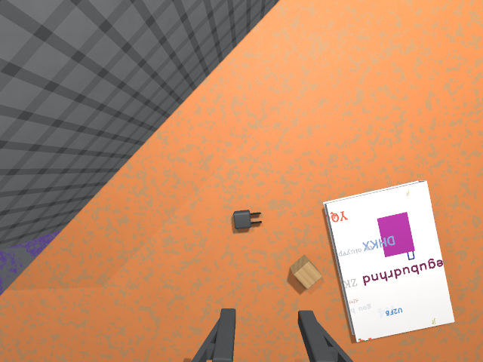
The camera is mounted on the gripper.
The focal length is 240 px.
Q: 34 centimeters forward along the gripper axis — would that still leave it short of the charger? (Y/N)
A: N.
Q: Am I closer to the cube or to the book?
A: The cube.
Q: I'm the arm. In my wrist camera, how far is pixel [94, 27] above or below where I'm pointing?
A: 25.9 centimeters up.
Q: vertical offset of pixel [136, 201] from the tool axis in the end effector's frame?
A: 2.2 centimeters up.
